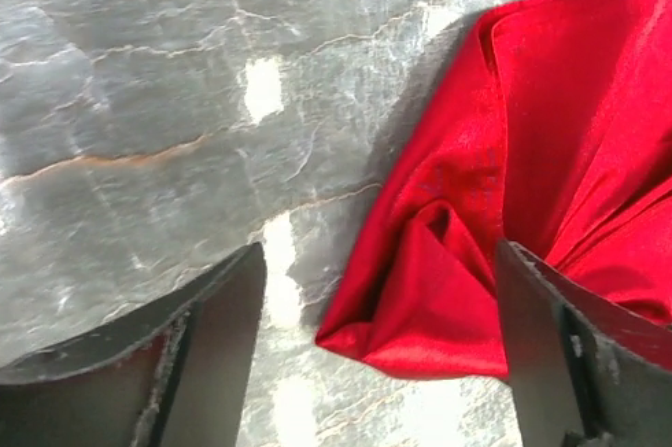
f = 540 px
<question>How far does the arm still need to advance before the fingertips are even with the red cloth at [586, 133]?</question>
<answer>6.7 centimetres</answer>
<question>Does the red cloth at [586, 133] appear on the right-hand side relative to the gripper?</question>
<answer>yes</answer>
